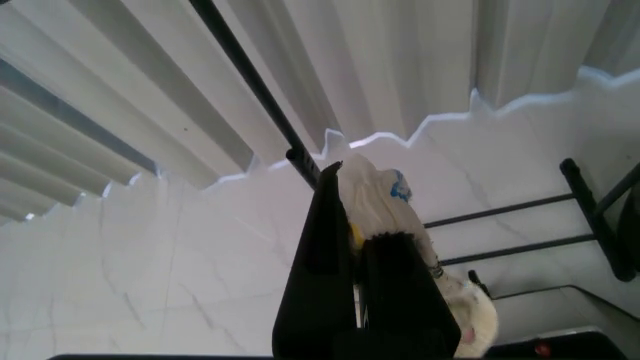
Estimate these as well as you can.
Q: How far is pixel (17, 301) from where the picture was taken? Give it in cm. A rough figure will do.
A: 163
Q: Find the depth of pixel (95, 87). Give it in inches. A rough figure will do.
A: 41
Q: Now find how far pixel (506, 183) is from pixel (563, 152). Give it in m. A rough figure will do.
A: 0.23
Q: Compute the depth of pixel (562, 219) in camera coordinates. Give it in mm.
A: 1049
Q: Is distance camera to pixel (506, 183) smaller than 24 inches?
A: Nope
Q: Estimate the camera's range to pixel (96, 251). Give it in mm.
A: 1612
